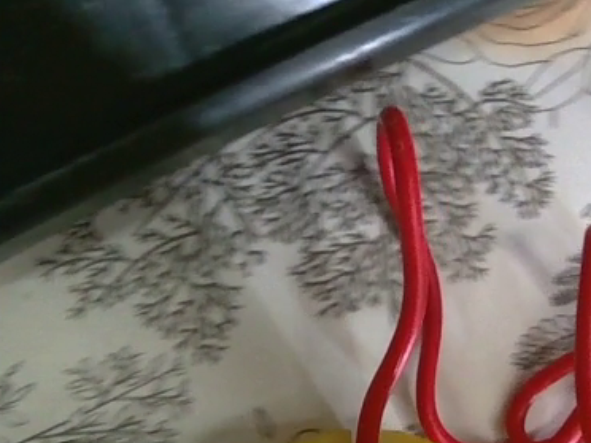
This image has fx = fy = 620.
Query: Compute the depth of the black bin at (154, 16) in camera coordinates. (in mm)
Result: 61mm
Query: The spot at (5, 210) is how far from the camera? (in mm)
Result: 65mm
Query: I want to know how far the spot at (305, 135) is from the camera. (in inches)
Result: 3.9in
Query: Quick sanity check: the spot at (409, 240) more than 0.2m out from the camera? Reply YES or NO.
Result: NO
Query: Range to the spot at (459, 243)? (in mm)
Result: 98mm
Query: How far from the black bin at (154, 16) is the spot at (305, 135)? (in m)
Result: 0.041m
